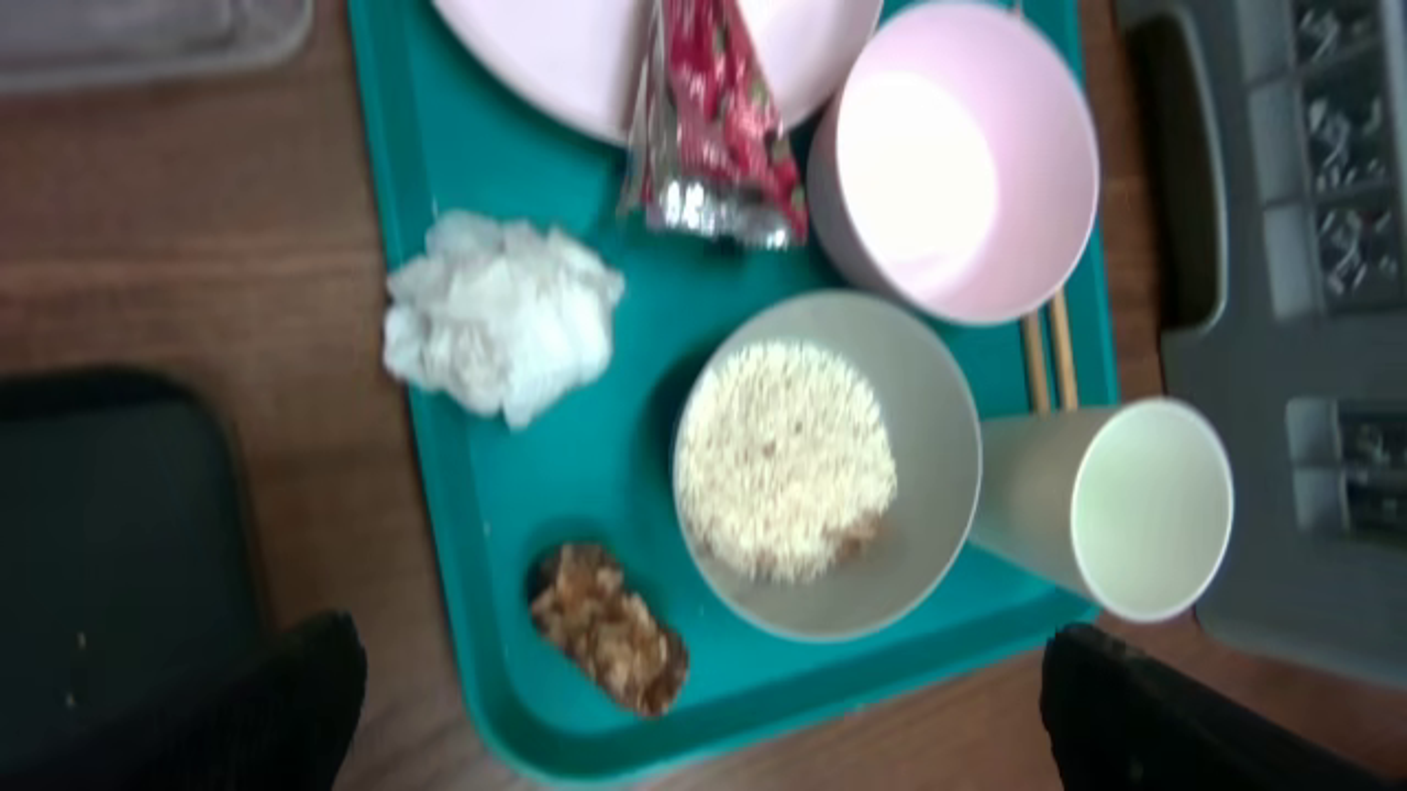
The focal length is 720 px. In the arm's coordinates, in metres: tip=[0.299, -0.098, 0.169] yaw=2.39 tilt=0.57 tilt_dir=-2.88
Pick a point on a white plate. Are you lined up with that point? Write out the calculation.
White plate: at (555, 45)
Where the gripper would land: (545, 495)
Error right in the image ≈ 0.000 m
Error up in the image ≈ 0.164 m
Image right, in the arm's axes = (cos(yaw), sin(yaw)) = (cos(2.39), sin(2.39)) = (-0.731, 0.683)
Image up, in the arm's axes = (-sin(yaw), cos(yaw)) = (-0.683, -0.731)
Move = error right × image right + error up × image up = 0.000 × (-0.731, 0.683) + 0.164 × (-0.683, -0.731) = (-0.112, -0.120) m
Goal = tip + move = (0.299, -0.098) + (-0.112, -0.120) = (0.187, -0.218) m
Distance to move = √((-0.112)² + (-0.120)²) = 0.164 m
Lined up (within 0.02 m)? 0.164 ≥ 0.02, so no
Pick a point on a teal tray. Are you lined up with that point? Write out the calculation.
Teal tray: at (550, 484)
Where the gripper would land: (545, 495)
Error right in the image ≈ 0.002 m
Error up in the image ≈ 0.004 m
Image right, in the arm's axes = (cos(yaw), sin(yaw)) = (cos(2.39), sin(2.39)) = (-0.731, 0.683)
Image up, in the arm's axes = (-sin(yaw), cos(yaw)) = (-0.683, -0.731)
Move = error right × image right + error up × image up = 0.002 × (-0.731, 0.683) + 0.004 × (-0.683, -0.731) = (-0.004, -0.002) m
Goal = tip + move = (0.299, -0.098) + (-0.004, -0.002) = (0.295, -0.100) m
Distance to move = √((-0.004)² + (-0.002)²) = 0.004 m
Lined up (within 0.02 m)? 0.004 < 0.02, so yes
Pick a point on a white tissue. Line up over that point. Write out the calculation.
White tissue: at (506, 297)
Where the gripper would land: (545, 495)
Error right in the image ≈ -0.018 m
Error up in the image ≈ 0.067 m
Image right, in the arm's axes = (cos(yaw), sin(yaw)) = (cos(2.39), sin(2.39)) = (-0.731, 0.683)
Image up, in the arm's axes = (-sin(yaw), cos(yaw)) = (-0.683, -0.731)
Move = error right × image right + error up × image up = -0.018 × (-0.731, 0.683) + 0.067 × (-0.683, -0.731) = (-0.033, -0.061) m
Goal = tip + move = (0.299, -0.098) + (-0.033, -0.061) = (0.266, -0.159) m
Distance to move = √((-0.033)² + (-0.061)²) = 0.069 m
Lined up already (within 0.02 m)? 0.069 ≥ 0.02, so no
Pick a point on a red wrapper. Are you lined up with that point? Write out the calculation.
Red wrapper: at (715, 176)
Where the gripper would land: (545, 495)
Error right in the image ≈ 0.048 m
Error up in the image ≈ 0.109 m
Image right, in the arm's axes = (cos(yaw), sin(yaw)) = (cos(2.39), sin(2.39)) = (-0.731, 0.683)
Image up, in the arm's axes = (-sin(yaw), cos(yaw)) = (-0.683, -0.731)
Move = error right × image right + error up × image up = 0.048 × (-0.731, 0.683) + 0.109 × (-0.683, -0.731) = (-0.110, -0.047) m
Goal = tip + move = (0.299, -0.098) + (-0.110, -0.047) = (0.189, -0.145) m
Distance to move = √((-0.110)² + (-0.047)²) = 0.120 m
Lined up (within 0.02 m)? 0.120 ≥ 0.02, so no
